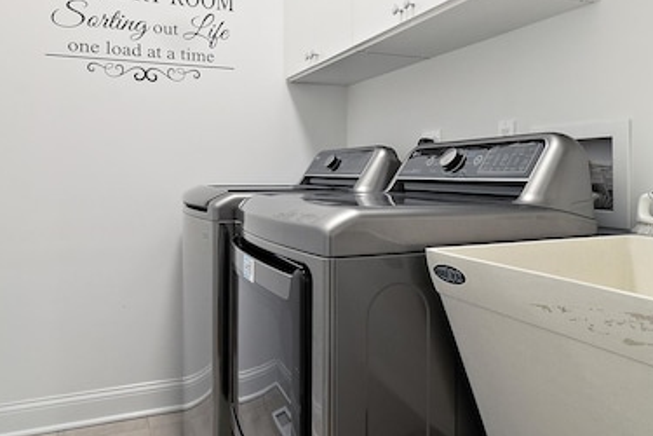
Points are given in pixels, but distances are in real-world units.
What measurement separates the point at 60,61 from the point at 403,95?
1.51 m

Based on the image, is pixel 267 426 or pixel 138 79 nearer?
pixel 267 426

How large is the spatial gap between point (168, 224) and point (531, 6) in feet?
5.70

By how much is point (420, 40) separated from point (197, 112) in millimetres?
1119

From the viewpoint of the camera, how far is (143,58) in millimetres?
2209

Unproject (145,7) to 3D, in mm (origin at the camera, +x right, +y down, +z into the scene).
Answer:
(-841, -973, 2193)

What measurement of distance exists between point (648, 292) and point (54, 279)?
2135 mm

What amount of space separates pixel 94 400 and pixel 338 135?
1.72 metres

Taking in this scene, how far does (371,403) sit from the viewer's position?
94 cm

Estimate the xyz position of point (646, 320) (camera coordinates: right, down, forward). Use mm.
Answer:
(358, 112, 594)

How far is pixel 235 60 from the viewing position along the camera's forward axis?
2.38m

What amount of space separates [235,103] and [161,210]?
0.63 m

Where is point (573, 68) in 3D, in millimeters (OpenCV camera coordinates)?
(704, -432, 1444)

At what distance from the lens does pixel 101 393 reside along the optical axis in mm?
2242

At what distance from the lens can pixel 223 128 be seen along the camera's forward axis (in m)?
2.39

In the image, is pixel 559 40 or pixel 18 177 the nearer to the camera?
pixel 559 40

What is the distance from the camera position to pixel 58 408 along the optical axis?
2169 mm

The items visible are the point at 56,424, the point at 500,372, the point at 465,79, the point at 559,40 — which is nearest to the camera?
the point at 500,372

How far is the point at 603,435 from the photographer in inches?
28.8

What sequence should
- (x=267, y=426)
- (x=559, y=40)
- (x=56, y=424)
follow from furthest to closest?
(x=56, y=424) → (x=559, y=40) → (x=267, y=426)

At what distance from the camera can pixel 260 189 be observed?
189 cm

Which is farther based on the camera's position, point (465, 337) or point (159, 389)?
point (159, 389)

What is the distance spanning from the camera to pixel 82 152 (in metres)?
2.14
